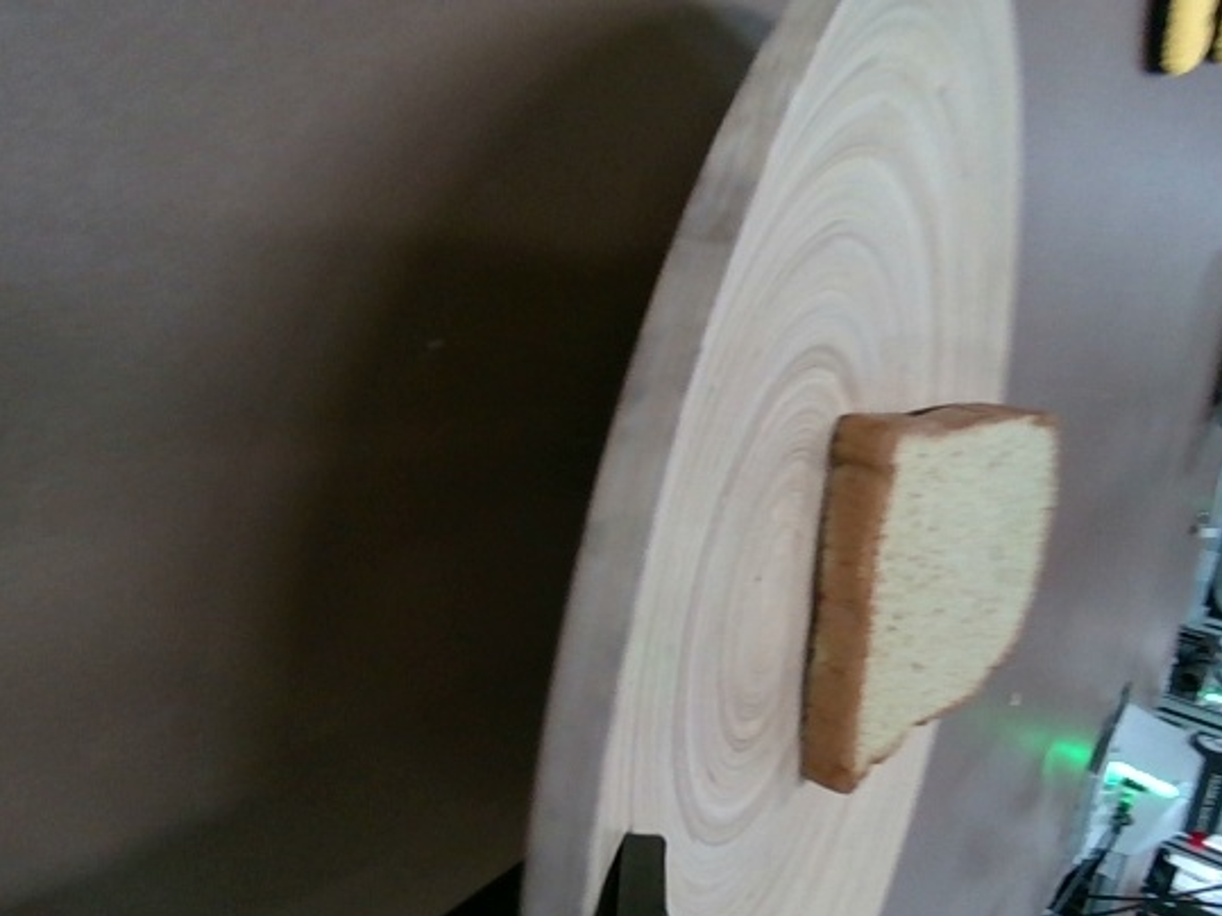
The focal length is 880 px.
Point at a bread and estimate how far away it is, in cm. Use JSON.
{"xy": [944, 493], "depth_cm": 24.0}
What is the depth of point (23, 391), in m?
0.108
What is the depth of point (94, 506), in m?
0.117
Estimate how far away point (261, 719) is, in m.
0.145
